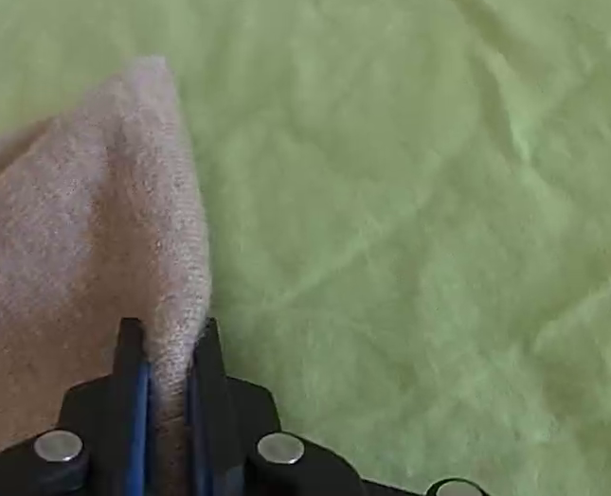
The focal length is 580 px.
How far off is the surface at (530, 247) from whoever took this picture? [cm] Reply in plain English. Seen from the camera, the surface at (530, 247) lies at a depth of 10.7 centimeters.
hey which is further back, the surface at (306, 116) or the surface at (115, 420)
Reply in plain English. Given the surface at (306, 116) and the surface at (115, 420), the farther one from the lens is the surface at (306, 116).
From where the camera sits, does the surface at (519, 461) lie nearer than the surface at (428, 146)? (Y/N) Y
20 centimeters — is the surface at (394, 310) closer than that to the camera? (Y/N) Y
